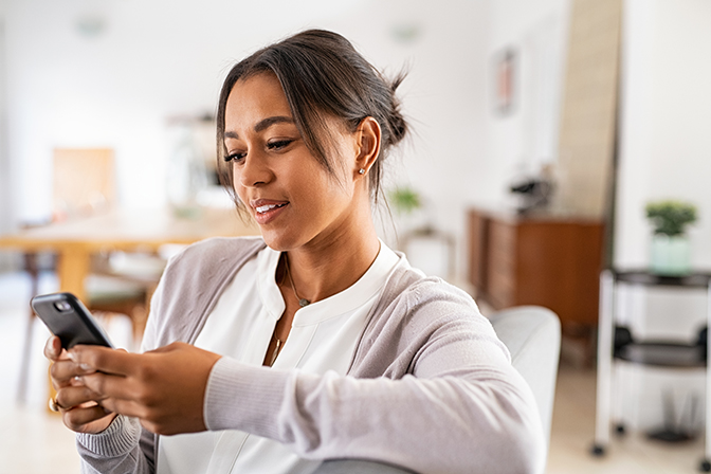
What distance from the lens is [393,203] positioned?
665 cm

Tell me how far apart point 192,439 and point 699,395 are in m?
2.60

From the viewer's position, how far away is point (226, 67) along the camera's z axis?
114 centimetres

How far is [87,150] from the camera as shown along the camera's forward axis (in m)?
7.26

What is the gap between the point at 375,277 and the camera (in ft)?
3.40

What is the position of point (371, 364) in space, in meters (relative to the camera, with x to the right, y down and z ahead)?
(0.02, 0.17, 0.91)

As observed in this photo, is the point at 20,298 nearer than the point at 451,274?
Yes

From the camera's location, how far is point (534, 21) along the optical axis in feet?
17.3

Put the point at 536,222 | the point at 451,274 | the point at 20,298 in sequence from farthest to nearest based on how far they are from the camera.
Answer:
the point at 451,274
the point at 20,298
the point at 536,222

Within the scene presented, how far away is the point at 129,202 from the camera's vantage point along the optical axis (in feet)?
24.3

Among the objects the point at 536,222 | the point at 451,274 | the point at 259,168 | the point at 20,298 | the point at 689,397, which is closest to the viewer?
the point at 259,168

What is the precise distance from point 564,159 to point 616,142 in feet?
2.24

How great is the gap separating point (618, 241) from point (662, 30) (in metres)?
1.02

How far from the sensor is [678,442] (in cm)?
278

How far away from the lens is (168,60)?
285 inches

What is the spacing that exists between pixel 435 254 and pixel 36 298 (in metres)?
6.23

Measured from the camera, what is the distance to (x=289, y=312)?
1088mm

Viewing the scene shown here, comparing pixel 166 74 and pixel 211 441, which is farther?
pixel 166 74

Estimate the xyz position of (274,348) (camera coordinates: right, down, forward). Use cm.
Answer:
(-13, 17, 105)

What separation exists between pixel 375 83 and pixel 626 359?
6.73 feet

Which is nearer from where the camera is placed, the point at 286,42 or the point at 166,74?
the point at 286,42

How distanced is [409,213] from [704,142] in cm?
377

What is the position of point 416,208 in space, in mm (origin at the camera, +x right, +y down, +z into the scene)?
(633, -292, 7051)
